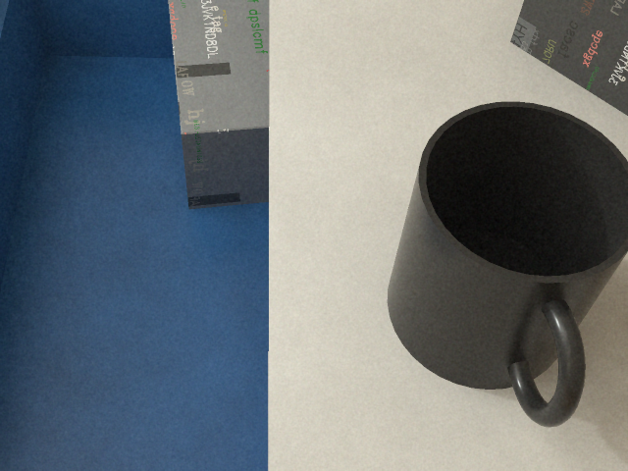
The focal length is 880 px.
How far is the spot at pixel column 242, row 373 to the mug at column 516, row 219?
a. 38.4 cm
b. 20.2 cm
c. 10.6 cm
b
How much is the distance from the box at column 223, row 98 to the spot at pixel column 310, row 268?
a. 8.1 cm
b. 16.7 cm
b
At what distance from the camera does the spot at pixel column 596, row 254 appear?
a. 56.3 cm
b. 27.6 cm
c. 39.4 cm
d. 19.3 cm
c
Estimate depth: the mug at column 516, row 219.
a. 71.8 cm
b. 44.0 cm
b
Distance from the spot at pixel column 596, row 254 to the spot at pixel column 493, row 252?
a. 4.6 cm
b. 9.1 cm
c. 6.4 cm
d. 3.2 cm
c
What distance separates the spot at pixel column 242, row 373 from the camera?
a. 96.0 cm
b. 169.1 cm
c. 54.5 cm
c
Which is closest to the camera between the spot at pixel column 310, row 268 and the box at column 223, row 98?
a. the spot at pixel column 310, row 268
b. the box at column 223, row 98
a
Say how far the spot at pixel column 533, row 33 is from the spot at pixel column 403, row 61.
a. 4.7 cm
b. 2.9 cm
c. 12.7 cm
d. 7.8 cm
d
